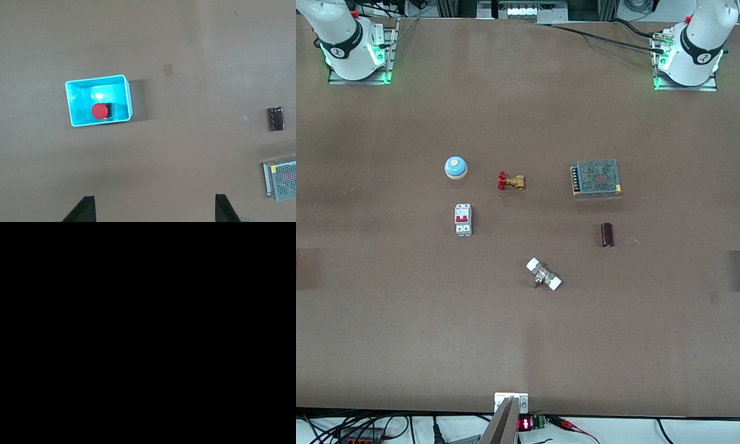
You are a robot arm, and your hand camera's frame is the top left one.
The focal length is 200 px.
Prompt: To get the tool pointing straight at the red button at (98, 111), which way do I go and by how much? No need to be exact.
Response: Correction is 156 mm to the left and 63 mm up.

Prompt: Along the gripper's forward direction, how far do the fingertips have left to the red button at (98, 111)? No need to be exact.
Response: Roughly 317 mm ahead of the tips.

